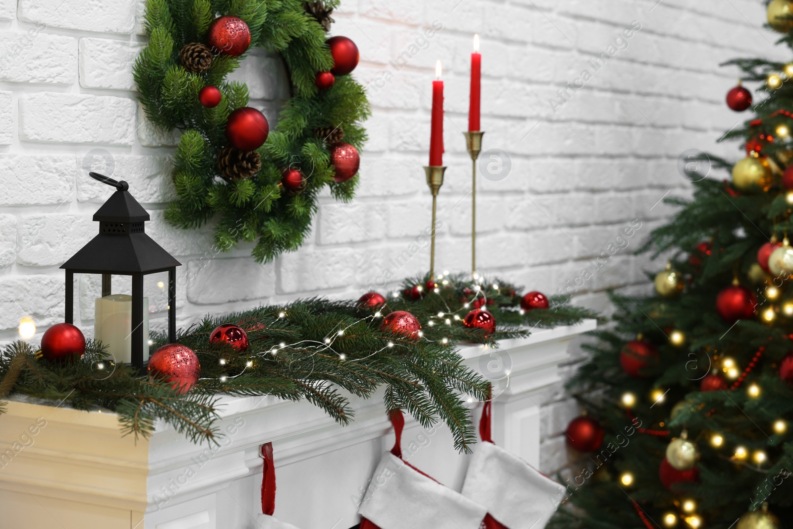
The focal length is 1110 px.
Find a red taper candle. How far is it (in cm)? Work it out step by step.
Pixel: (437, 120)
Edges: (436, 165), (438, 61)
Apparent size = √((438 - 436)² + (165 - 61)²) = 104 px
True size ≈ 17.3 cm
Distance = focal length × true size / apparent size = 1110 × 17.3 / 104 = 184.6 cm
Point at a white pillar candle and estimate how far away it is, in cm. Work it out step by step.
Pixel: (118, 326)
Edges: (109, 295), (129, 362)
Apparent size = √((129 - 109)² + (362 - 295)²) = 70 px
True size ≈ 8.7 cm
Distance = focal length × true size / apparent size = 1110 × 8.7 / 70 = 138.0 cm
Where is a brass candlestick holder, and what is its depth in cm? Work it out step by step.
Pixel: (474, 150)
Edges: (472, 274), (474, 130)
Apparent size = √((474 - 472)² + (274 - 130)²) = 144 px
True size ≈ 24.7 cm
Distance = focal length × true size / apparent size = 1110 × 24.7 / 144 = 190.4 cm
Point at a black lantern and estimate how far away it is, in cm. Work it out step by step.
Pixel: (123, 260)
Edges: (104, 176), (142, 371)
Apparent size = √((142 - 104)² + (371 - 176)²) = 199 px
True size ≈ 24.1 cm
Distance = focal length × true size / apparent size = 1110 × 24.1 / 199 = 134.4 cm
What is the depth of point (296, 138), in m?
1.751
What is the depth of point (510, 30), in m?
2.313
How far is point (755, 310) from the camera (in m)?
2.336
